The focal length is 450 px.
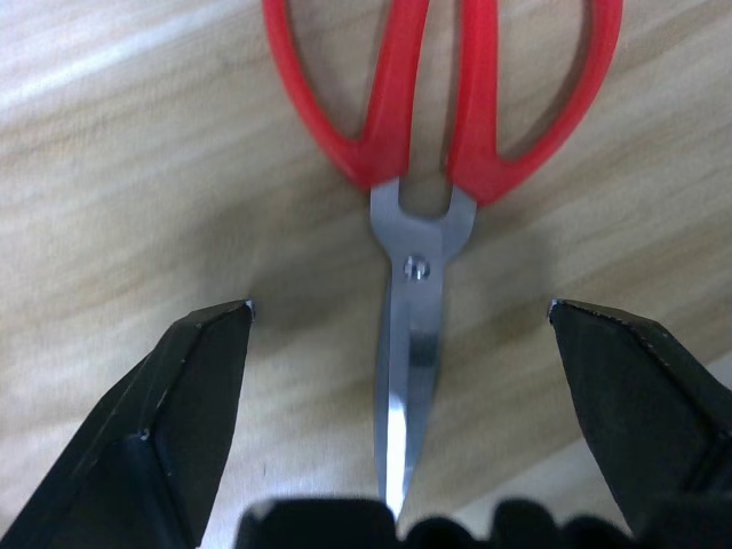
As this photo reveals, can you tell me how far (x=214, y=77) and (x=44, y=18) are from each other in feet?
0.139

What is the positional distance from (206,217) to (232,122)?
0.080 feet

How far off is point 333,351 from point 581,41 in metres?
0.101

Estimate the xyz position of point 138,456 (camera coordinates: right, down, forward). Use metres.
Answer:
(-0.030, 0.024, 0.060)

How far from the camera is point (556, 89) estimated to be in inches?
4.48

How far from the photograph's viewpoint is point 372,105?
0.350 ft

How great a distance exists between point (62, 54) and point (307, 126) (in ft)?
0.204

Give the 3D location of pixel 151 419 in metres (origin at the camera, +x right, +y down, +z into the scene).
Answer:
(-0.029, 0.020, 0.061)

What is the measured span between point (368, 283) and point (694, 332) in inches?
3.49

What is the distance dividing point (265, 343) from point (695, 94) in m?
0.130

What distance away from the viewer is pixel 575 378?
9.2 cm

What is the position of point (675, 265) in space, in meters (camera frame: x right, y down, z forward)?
(0.083, -0.003, 0.118)

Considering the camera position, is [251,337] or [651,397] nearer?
[651,397]

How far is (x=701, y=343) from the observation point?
0.119 m

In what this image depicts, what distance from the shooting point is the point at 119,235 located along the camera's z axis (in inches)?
4.34

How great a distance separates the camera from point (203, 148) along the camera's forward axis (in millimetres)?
110

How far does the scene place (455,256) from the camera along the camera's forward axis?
0.369 ft

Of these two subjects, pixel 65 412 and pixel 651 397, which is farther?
pixel 65 412

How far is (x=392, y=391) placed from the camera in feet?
0.352

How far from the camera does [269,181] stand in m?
0.111

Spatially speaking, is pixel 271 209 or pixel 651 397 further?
pixel 271 209
